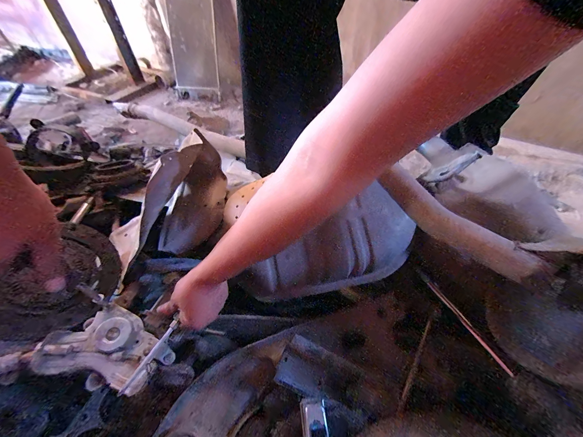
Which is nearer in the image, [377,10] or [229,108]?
[377,10]

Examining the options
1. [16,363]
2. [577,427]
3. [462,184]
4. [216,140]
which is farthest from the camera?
[216,140]

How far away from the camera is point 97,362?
34.1 cm

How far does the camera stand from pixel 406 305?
0.490 metres

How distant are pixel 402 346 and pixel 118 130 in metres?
1.812

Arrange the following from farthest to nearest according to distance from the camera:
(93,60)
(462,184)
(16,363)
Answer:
(93,60)
(462,184)
(16,363)

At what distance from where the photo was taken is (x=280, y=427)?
352 millimetres

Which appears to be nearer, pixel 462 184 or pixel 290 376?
pixel 290 376

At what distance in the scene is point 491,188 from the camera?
468mm

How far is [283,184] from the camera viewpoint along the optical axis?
0.805 feet

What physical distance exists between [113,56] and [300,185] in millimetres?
2733

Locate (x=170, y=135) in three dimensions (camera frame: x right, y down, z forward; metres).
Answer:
(-0.726, -0.498, 1.474)

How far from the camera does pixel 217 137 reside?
72.3 centimetres

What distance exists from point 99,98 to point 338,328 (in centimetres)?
225.1

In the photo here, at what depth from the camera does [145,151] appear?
4.109 feet

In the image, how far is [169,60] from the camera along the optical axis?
70.82 inches

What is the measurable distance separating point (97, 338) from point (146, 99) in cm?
199.8

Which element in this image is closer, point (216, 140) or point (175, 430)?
point (175, 430)

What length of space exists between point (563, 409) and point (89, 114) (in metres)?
2.353

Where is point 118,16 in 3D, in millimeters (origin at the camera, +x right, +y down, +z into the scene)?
(-1164, -1365, 1661)

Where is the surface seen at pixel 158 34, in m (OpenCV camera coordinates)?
(-0.930, -1.286, 1.723)

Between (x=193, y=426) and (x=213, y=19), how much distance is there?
2039mm

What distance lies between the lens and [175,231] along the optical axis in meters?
0.483
